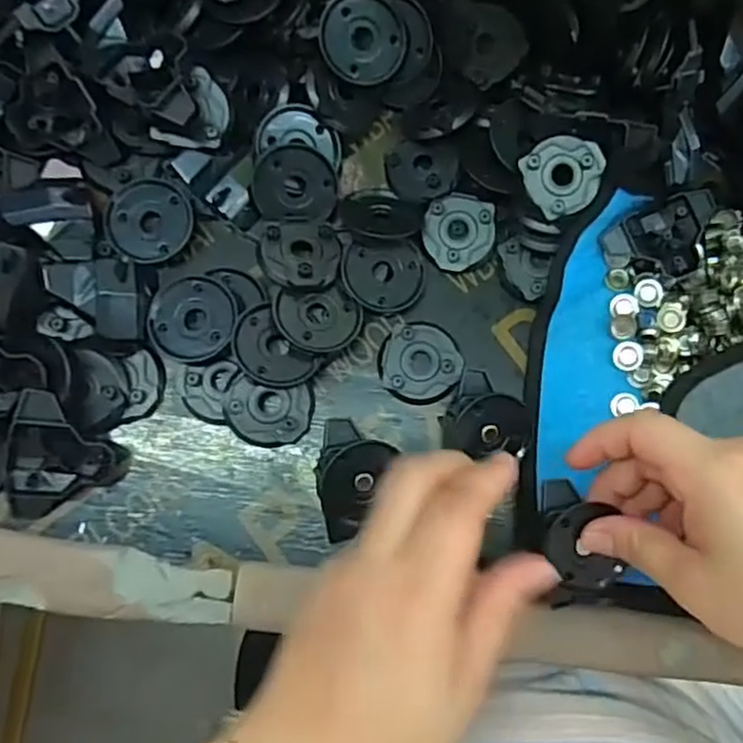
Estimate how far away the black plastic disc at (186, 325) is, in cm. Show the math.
Endpoints: (147, 318), (237, 318)
Physical size ~ 4.4 cm
Size in pixels = 237 - 147 = 90 px
Focal length ~ 690 px
Depth = focal length * physical size / size in pixels = 690 * 4.4 / 90 = 33.7 cm
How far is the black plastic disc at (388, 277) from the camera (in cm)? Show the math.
Endpoints: (341, 276), (424, 276)
Physical size ~ 4.3 cm
Size in pixels = 424 - 341 = 83 px
Depth = focal length * physical size / size in pixels = 690 * 4.3 / 83 = 35.7 cm
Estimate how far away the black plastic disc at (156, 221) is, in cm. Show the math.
Endpoints: (106, 221), (195, 221)
Physical size ~ 4.5 cm
Size in pixels = 195 - 106 = 89 px
Depth = focal length * physical size / size in pixels = 690 * 4.5 / 89 = 34.9 cm
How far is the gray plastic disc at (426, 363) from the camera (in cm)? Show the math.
Endpoints: (378, 363), (464, 363)
Physical size ~ 4.5 cm
Size in pixels = 464 - 378 = 86 px
Depth = focal length * physical size / size in pixels = 690 * 4.5 / 86 = 36.1 cm
